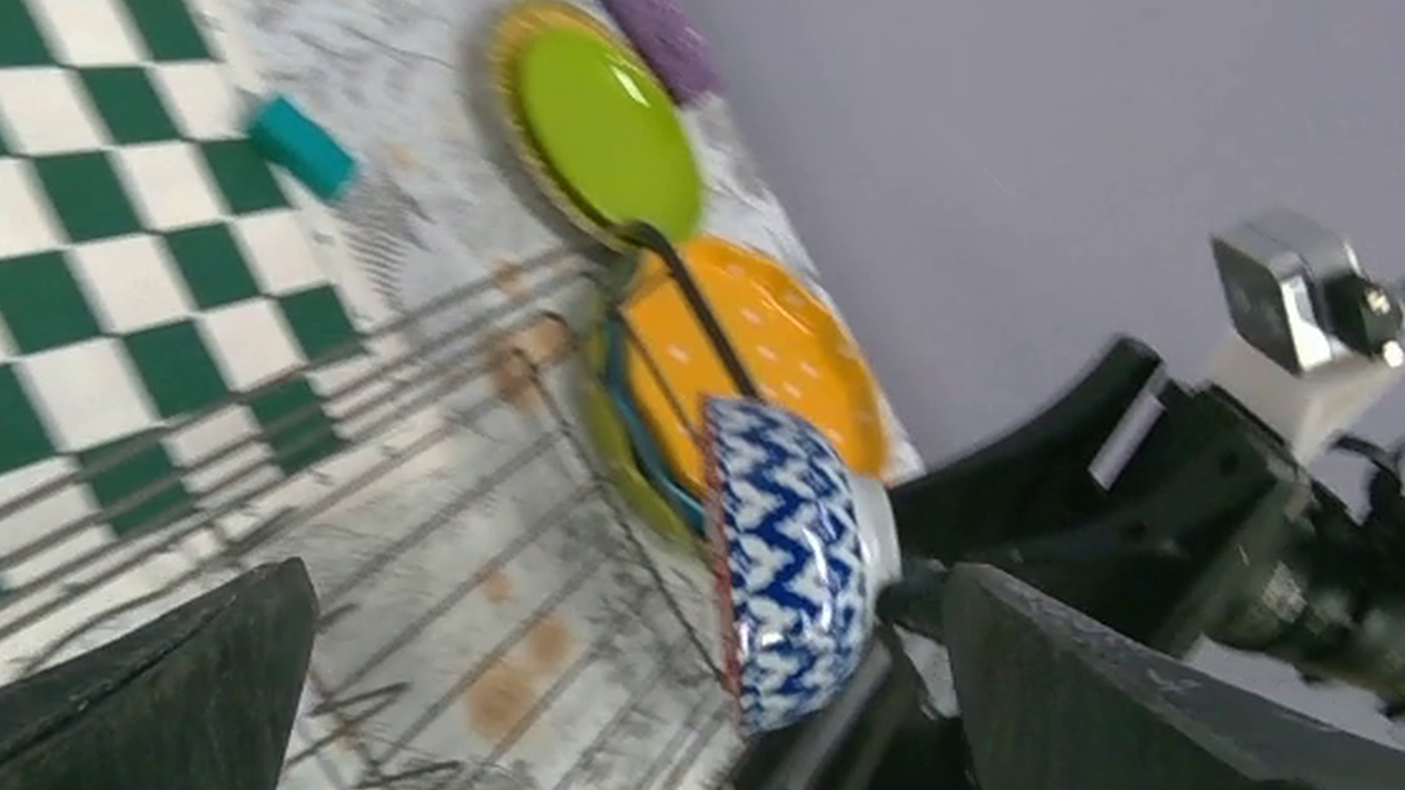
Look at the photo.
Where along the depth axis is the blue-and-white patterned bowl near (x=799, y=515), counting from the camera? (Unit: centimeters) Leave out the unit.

31.6

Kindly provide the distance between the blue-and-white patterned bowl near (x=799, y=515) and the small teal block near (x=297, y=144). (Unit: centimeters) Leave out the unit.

30.3

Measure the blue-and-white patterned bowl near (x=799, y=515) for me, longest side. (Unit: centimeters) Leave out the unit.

9.1

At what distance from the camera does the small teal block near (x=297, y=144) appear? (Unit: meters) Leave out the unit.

0.481

